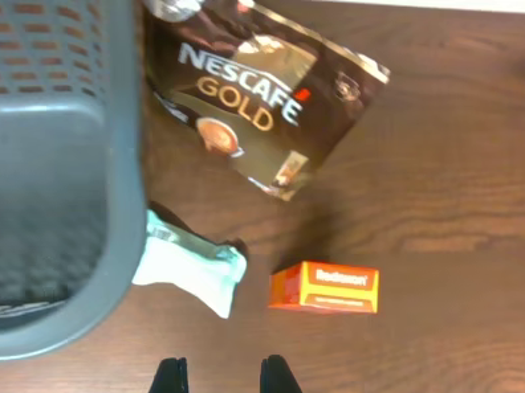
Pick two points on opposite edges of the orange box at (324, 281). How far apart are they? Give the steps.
Actual size: about 4.1 cm
Opposite edges: (323, 311), (326, 263)
Apparent size = sqrt((326 - 323)^2 + (311 - 263)^2) = 48 px
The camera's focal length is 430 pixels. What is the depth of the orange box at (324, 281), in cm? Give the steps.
Distance from the camera = focal length * actual size / apparent size = 430 * 4.1 / 48 = 36.7 cm
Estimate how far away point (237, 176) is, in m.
0.53
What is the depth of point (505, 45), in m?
0.61
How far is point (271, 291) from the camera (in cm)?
49.7
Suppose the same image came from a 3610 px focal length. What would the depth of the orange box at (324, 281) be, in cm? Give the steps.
Distance from the camera = focal length * actual size / apparent size = 3610 * 4.1 / 48 = 308.4 cm
